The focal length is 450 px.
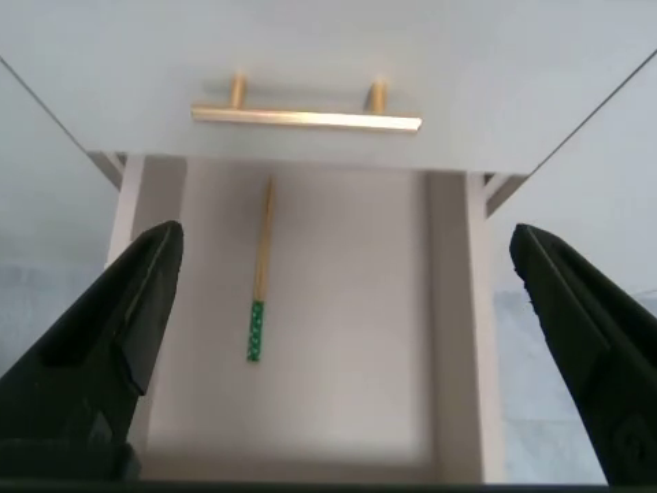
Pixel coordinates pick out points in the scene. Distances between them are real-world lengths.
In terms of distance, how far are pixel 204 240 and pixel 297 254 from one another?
0.390ft

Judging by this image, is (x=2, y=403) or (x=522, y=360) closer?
(x=2, y=403)

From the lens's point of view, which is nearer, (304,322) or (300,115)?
(300,115)

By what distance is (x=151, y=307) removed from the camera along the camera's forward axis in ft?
0.324

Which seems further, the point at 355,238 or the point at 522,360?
the point at 522,360

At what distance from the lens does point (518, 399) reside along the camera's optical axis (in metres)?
0.850

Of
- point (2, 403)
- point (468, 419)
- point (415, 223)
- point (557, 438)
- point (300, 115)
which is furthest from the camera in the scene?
point (557, 438)

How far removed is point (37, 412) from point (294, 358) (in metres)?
0.477

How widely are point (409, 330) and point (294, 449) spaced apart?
0.625ft

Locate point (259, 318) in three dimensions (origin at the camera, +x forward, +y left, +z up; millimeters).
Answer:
(538, 84, -87)

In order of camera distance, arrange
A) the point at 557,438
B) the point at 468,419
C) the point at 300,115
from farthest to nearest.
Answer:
the point at 557,438 → the point at 468,419 → the point at 300,115

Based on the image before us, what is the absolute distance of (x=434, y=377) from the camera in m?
0.523

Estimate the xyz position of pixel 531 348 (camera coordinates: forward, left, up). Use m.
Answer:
(0.871, -0.392, -0.197)

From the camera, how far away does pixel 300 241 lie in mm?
567

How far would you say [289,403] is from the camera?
514 millimetres

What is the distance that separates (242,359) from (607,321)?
479 millimetres

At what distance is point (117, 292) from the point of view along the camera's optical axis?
9.2cm

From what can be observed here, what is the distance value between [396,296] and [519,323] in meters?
0.445

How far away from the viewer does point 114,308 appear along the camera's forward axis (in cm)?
8.8

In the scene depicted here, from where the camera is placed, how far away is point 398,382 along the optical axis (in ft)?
1.724

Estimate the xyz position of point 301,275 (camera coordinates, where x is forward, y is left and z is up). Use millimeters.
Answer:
(557, 34, -37)

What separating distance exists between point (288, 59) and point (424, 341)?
0.384m

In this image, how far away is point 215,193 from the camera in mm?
573
